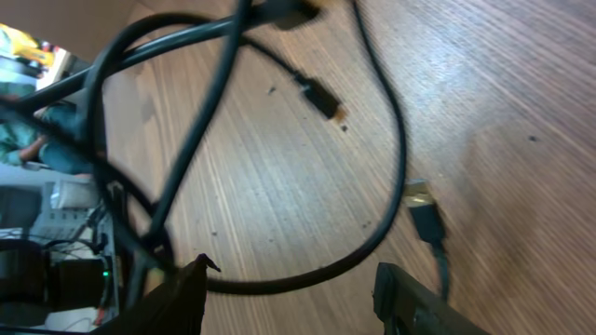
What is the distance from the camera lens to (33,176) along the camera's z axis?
7.283ft

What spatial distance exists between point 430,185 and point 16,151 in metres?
2.77

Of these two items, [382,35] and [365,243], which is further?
[382,35]

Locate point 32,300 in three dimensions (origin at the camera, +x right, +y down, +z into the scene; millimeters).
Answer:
(-299, 152, 341)

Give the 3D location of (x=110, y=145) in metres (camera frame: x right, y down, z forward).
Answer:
(-0.360, -0.041, 0.585)

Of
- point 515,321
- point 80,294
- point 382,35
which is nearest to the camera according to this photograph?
point 515,321

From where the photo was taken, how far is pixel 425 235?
0.596ft

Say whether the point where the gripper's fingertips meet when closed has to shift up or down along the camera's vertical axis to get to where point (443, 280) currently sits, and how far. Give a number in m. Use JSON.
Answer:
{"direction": "down", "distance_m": 0.031}

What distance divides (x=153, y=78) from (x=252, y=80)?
0.874 ft

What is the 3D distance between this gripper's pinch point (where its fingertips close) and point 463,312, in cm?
12.4

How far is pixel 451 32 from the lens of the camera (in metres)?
0.20

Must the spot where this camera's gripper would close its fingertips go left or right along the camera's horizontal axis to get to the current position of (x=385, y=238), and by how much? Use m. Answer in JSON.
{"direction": "right", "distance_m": 0.060}

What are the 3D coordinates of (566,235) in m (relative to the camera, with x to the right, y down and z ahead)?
(0.130, 0.033, 0.144)

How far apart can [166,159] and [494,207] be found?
0.39m

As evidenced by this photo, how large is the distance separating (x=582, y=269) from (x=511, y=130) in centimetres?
7.4

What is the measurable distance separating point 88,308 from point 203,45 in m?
0.37

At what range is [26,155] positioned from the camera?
2.06 meters

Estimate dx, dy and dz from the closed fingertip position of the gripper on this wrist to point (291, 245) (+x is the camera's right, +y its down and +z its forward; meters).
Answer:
(-0.002, 0.030, 0.155)

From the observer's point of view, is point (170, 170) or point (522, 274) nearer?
point (522, 274)

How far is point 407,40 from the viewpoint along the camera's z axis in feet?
0.71

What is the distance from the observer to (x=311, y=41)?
278 mm

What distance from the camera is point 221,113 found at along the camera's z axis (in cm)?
35.2

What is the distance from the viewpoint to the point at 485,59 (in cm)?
18.0

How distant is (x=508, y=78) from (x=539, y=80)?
14 millimetres

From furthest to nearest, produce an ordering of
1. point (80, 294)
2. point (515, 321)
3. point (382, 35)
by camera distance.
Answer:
point (80, 294) > point (382, 35) > point (515, 321)

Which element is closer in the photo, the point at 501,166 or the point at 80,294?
the point at 501,166

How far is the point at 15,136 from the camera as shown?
2.06m
